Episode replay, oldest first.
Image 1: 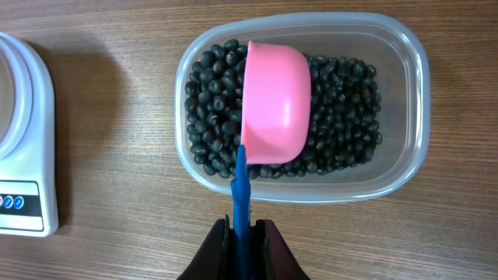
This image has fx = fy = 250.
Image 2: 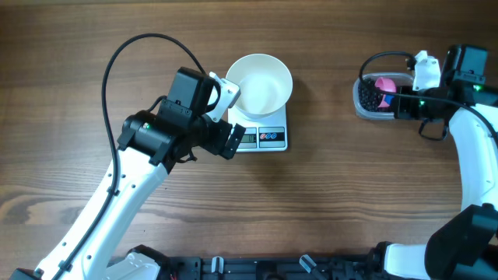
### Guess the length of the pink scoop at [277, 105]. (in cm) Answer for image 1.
7 cm

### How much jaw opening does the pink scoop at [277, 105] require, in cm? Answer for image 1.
4 cm

